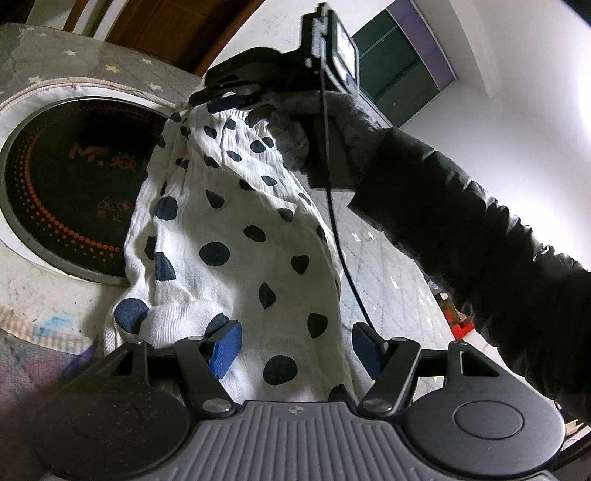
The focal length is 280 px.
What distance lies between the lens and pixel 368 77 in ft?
8.835

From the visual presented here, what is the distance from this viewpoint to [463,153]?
2.767 metres

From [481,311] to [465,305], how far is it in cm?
1.9

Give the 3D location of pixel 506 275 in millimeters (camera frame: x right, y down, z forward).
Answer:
(182, 13, 189)

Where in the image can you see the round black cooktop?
(62, 177)

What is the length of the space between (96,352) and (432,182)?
0.258m

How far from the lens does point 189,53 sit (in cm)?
159.3

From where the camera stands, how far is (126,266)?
0.136m

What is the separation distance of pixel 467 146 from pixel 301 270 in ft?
11.726

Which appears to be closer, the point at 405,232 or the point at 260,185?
the point at 405,232

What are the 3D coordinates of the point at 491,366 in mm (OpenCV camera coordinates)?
(63, 34, 68)

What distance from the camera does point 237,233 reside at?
8.10 inches

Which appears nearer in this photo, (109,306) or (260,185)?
(109,306)

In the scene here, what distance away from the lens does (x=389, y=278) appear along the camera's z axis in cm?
41.4

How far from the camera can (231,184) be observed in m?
0.235

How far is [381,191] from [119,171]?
21.7 centimetres

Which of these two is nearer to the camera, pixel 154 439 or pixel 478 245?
pixel 154 439

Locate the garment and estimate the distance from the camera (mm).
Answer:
(236,229), 208 mm

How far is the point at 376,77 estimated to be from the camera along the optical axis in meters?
2.707
